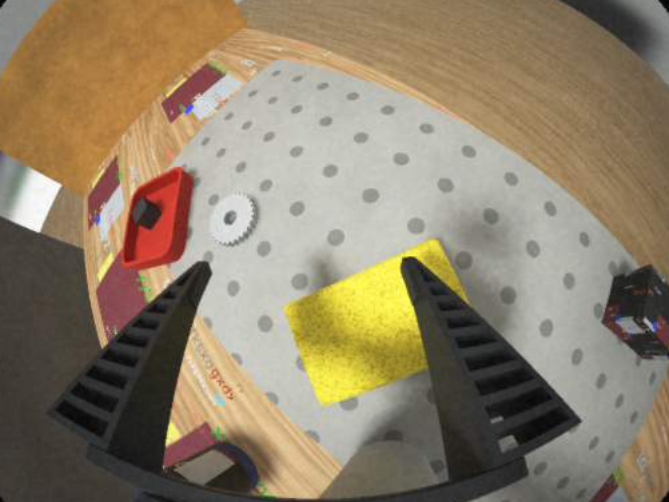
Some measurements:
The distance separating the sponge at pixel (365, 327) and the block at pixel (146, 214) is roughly 0.265 m.
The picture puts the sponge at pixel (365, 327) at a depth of 0.150 m.
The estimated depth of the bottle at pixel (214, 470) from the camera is 0.126 m.
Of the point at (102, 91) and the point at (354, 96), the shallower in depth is the point at (354, 96).
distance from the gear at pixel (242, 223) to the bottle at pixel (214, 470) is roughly 0.207 m
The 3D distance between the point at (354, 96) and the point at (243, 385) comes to 0.296 m.
